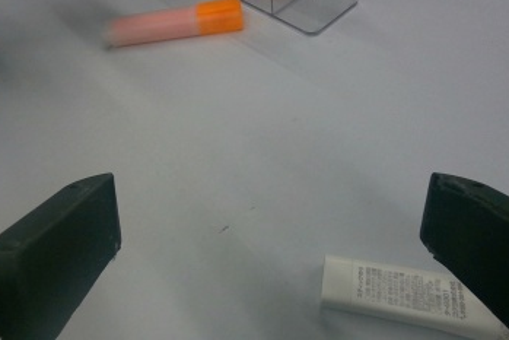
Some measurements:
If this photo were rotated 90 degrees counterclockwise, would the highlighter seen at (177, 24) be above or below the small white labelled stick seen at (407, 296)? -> below
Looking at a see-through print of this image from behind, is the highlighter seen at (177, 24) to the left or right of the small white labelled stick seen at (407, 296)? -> right
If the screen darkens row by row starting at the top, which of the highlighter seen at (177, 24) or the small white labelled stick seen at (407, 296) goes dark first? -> the highlighter
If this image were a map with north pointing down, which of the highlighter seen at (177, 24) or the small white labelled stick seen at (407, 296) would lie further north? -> the small white labelled stick
